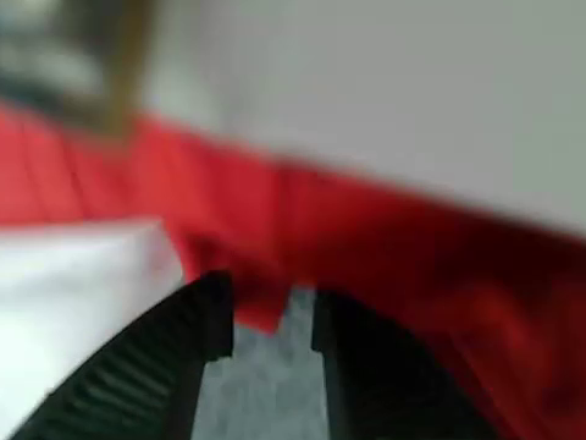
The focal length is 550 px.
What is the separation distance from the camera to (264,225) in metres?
0.124

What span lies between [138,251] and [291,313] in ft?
0.136

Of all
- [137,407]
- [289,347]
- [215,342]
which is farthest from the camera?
[289,347]

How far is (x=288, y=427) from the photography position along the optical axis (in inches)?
5.87

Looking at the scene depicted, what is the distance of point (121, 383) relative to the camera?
3.73 inches

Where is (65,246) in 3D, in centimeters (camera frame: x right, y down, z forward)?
(-5.6, 0.6, 13.5)

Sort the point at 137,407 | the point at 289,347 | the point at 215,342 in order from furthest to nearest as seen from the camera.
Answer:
the point at 289,347, the point at 215,342, the point at 137,407

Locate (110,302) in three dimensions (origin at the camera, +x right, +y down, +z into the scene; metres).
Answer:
(-0.045, 0.020, 0.136)

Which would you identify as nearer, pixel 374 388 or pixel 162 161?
pixel 374 388

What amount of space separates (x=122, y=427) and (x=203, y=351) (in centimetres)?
2.8

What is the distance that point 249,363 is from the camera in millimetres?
147

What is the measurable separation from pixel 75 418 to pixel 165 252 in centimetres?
5.3

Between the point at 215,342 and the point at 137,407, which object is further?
the point at 215,342

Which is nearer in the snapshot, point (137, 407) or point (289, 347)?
point (137, 407)

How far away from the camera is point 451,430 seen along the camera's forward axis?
8.7cm

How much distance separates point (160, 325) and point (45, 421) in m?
0.028

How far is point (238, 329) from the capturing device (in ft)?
0.478

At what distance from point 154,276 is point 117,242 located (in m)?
0.012

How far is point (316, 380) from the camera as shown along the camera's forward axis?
14.7cm

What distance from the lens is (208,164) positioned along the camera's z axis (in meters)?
0.123

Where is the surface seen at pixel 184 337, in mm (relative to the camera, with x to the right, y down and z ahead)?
(-21, 23, 107)

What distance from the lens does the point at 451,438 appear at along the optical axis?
0.279 ft

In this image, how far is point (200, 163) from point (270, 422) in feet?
0.241
